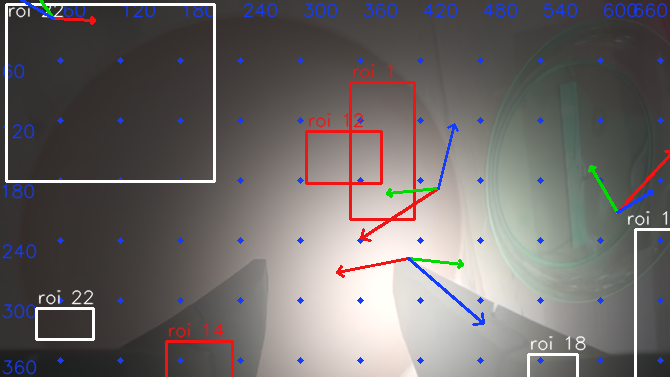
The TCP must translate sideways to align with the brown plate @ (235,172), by 3.9 cm left.
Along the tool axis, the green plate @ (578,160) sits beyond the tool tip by 11.6 cm.
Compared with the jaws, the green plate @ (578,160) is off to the right.
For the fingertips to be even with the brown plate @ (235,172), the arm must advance 5.9 cm.
